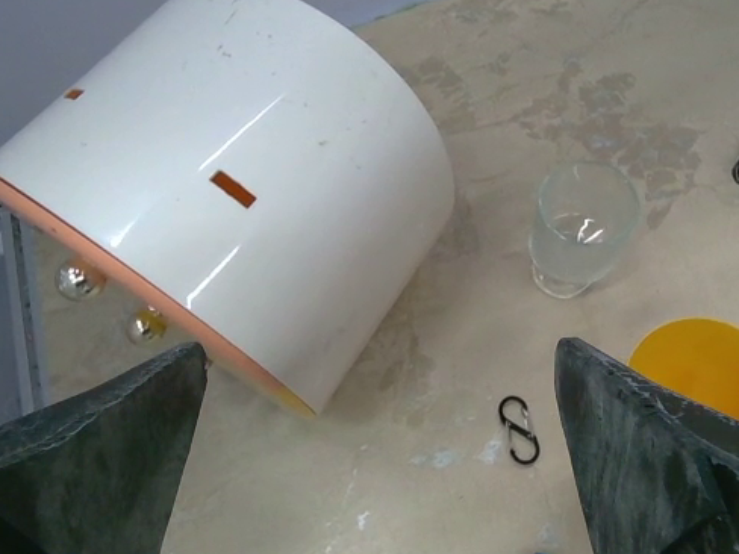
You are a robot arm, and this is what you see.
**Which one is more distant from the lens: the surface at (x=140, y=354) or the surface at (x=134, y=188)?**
The surface at (x=140, y=354).

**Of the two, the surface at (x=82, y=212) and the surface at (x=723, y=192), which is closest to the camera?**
The surface at (x=82, y=212).

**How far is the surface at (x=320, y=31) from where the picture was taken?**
30.4 centimetres.

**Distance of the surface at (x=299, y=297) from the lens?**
29.9 centimetres.

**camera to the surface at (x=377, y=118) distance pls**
30.8 centimetres.

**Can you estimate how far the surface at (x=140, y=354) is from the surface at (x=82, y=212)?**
27.9 centimetres.

